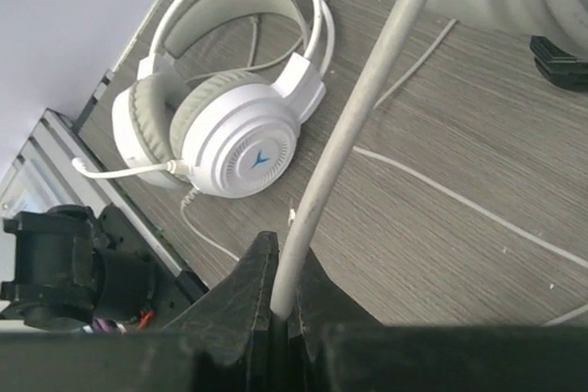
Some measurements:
Does the TCP fall short of the ear cushion seen at (160, 89) after 40 cm along its heading? (Y/N)
N
how far is the ear cushion seen at (160, 89) off the gripper centerline, left or right? Report lengths in centimetres.
10.2 to the left
